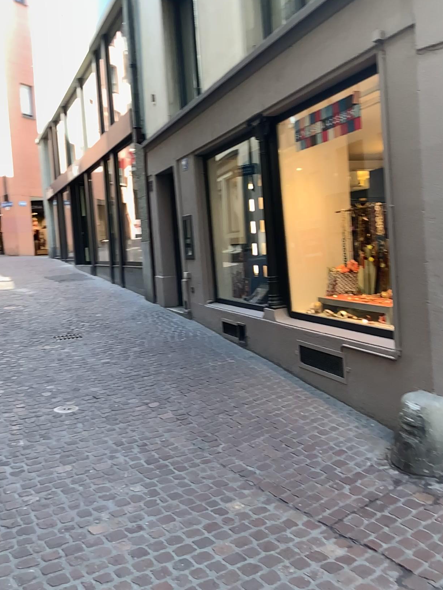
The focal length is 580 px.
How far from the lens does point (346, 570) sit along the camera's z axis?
2737 mm

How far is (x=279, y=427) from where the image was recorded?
446cm

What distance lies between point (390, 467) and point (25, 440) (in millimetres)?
2588

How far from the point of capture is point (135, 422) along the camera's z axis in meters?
4.67

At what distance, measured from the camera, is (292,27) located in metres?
4.75

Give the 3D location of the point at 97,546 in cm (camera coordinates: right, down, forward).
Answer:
(-62, 126, 293)

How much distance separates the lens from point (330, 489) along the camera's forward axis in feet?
11.5

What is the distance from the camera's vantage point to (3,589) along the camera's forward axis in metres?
2.61

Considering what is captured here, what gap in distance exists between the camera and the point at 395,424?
13.2 ft

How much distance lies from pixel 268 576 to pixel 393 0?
351 cm

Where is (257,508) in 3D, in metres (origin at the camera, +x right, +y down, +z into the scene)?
(0.20, 1.21, 3.31)

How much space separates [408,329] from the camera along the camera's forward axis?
3.98m

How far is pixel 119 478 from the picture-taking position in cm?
368

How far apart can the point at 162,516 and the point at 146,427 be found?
138cm

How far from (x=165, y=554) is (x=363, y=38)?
3.56m

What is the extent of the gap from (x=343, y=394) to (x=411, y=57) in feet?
8.80

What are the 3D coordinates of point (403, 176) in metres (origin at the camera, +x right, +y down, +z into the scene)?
(1.21, -0.79, 3.82)

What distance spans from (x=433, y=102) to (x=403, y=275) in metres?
1.14
